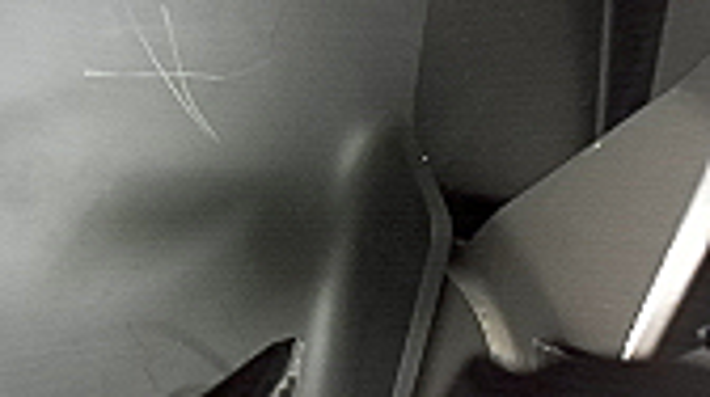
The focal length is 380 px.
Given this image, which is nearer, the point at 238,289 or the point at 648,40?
the point at 238,289

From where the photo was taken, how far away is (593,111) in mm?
278

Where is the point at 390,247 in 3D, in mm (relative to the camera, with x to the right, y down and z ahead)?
(18, 17, 168)

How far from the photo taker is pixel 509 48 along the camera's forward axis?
0.806 feet

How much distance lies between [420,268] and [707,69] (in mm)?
109

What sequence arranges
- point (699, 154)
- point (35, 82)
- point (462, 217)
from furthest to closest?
point (462, 217) → point (35, 82) → point (699, 154)

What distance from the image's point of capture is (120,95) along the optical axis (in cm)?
14.4

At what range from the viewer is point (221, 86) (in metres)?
0.157

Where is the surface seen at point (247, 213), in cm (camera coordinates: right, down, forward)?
(-4.5, 0.2, 16.7)

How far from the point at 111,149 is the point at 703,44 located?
37.9 cm

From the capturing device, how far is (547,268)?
132mm

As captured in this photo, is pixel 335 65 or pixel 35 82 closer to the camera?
pixel 35 82

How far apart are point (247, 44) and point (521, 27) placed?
18.8 centimetres

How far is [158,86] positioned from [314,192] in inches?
3.01

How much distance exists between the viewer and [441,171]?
0.231 m

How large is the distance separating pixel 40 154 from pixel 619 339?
0.202 metres

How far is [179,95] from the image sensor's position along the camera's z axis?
151mm

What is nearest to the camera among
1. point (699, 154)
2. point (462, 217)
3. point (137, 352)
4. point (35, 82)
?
point (699, 154)

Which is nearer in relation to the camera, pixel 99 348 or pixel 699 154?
pixel 699 154

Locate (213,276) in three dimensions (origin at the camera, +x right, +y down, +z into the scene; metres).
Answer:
(-0.060, 0.029, 0.166)

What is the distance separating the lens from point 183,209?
158mm

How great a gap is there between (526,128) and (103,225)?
248mm

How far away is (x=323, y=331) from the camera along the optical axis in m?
0.185
